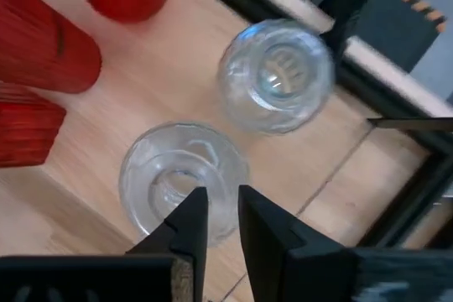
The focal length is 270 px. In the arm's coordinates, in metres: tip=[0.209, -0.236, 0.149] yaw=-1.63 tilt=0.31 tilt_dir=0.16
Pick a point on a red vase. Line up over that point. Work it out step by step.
Red vase: pixel (5, 40)
Where the gripper would land: (219, 166)
Error right in the image ≈ -0.097 m
Error up in the image ≈ 0.066 m
Image right, in the arm's axes = (cos(yaw), sin(yaw)) = (cos(-1.63), sin(-1.63)) = (-0.059, -0.998)
Image up, in the arm's axes = (-sin(yaw), cos(yaw)) = (0.998, -0.059)
Move = error right * image right + error up * image up = -0.097 * (-0.059, -0.998) + 0.066 * (0.998, -0.059) = (0.072, 0.093) m
Goal = tip + move = (0.209, -0.236) + (0.072, 0.093) = (0.281, -0.143) m
Length of the move = sqrt(0.072^2 + 0.093^2) = 0.118 m
Lined up before moving (within 0.02 m)? 0.118 >= 0.02, so no
